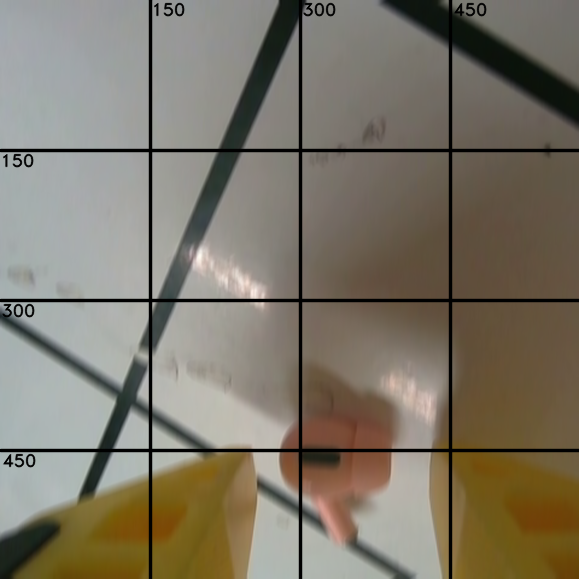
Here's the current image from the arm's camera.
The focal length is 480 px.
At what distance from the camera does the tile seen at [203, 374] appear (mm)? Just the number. 105
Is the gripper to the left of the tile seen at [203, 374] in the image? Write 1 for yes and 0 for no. 0
